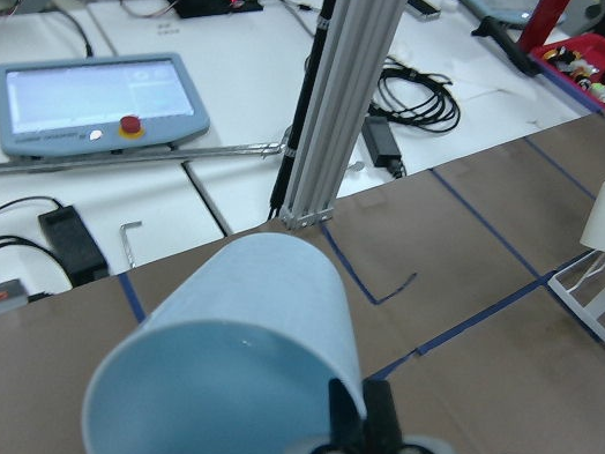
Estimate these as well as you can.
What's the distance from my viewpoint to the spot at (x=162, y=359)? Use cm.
16.5 centimetres
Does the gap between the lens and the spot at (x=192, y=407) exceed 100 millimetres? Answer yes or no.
yes
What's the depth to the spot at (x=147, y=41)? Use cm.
103.9 centimetres
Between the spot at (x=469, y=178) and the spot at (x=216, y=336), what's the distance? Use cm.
72.0 centimetres
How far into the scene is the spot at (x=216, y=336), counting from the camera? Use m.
0.190 metres
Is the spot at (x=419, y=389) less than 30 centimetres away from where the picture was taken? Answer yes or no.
no
